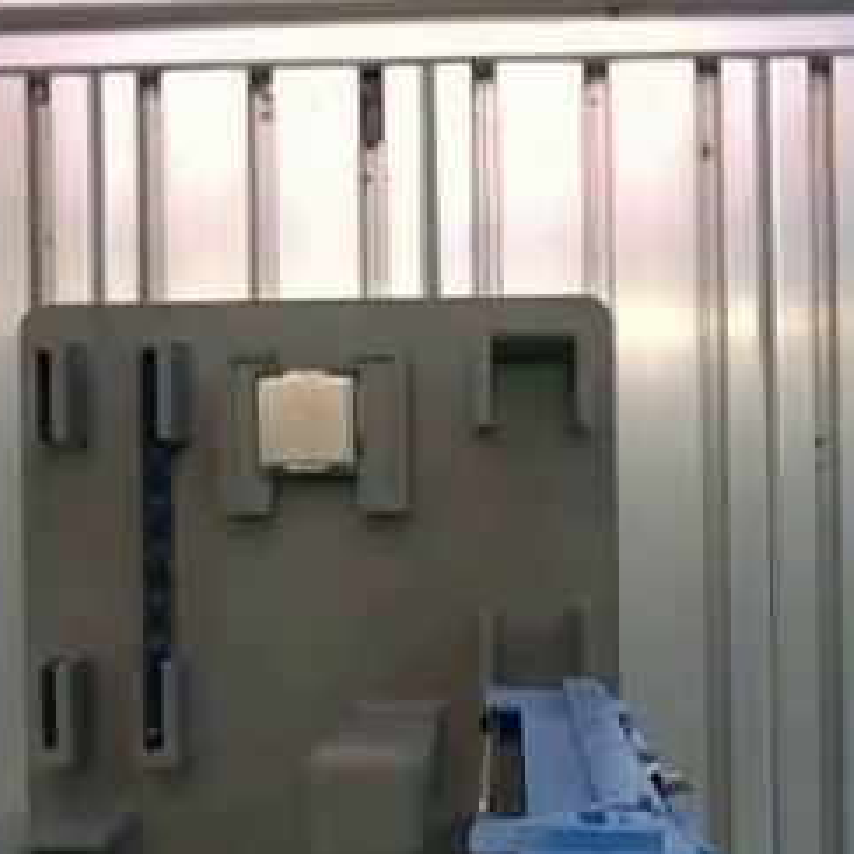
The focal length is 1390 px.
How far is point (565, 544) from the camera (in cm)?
48.7
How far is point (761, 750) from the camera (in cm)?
49.4
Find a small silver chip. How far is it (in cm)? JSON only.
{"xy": [309, 435], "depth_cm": 47.4}
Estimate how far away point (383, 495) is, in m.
0.48
